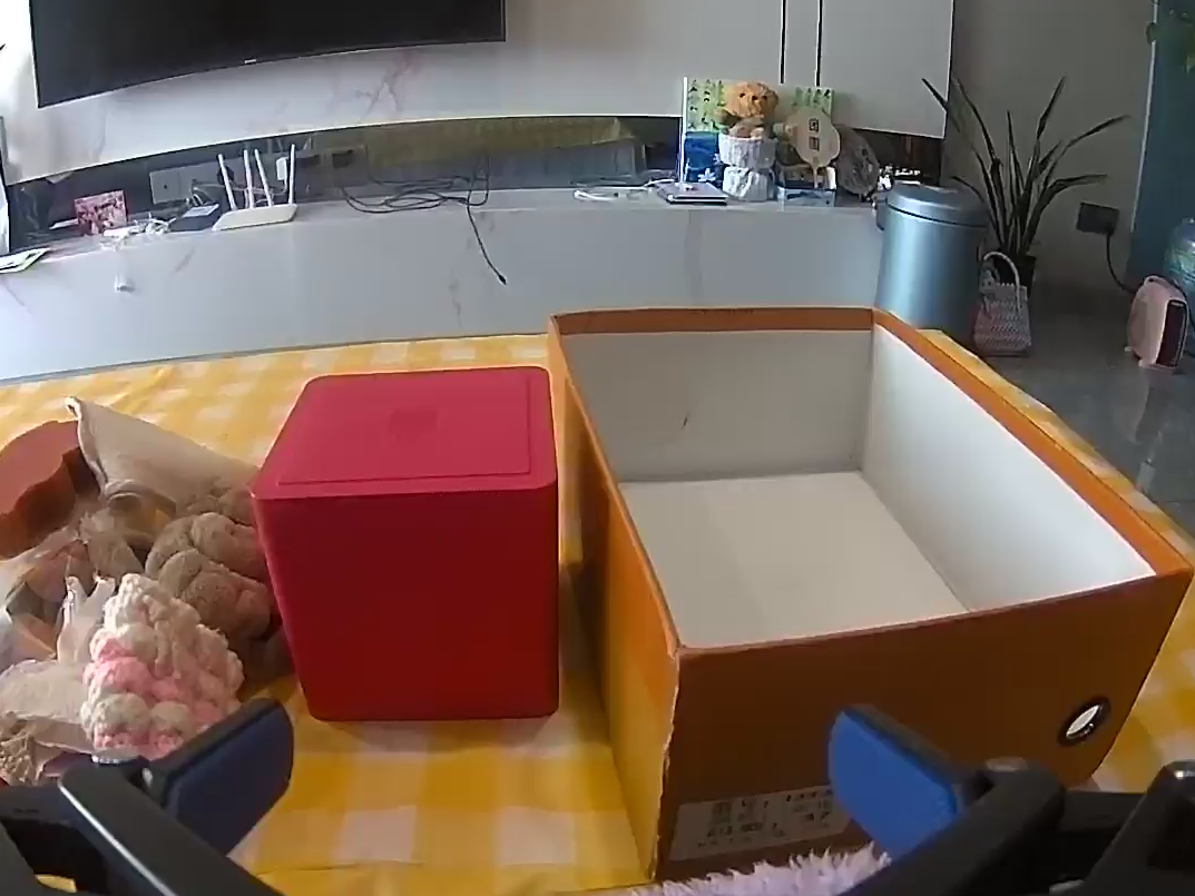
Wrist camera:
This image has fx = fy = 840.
Input: If I drew a straight line from the red box near (407, 498) to the plush toy near (746, 116), how long would it be?
Output: 189.2 cm
Input: Tell me if the red box near (407, 498) is wider than 30 cm. Return a boolean.
Output: False
Input: Which is the closer of the two, the plush toy near (746, 116) or the red box near (407, 498)?
Output: The red box
